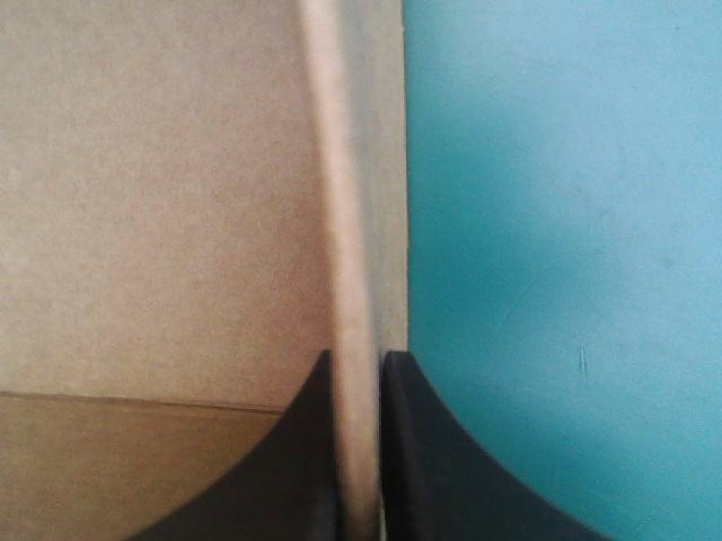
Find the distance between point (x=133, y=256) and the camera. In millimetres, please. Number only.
180
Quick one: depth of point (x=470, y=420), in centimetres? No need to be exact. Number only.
18
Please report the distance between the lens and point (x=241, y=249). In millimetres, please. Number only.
173
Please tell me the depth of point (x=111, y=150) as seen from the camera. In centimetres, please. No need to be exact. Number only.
18
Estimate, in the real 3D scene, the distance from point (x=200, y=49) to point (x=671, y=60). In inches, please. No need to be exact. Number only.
5
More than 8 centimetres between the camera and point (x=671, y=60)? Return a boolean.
True
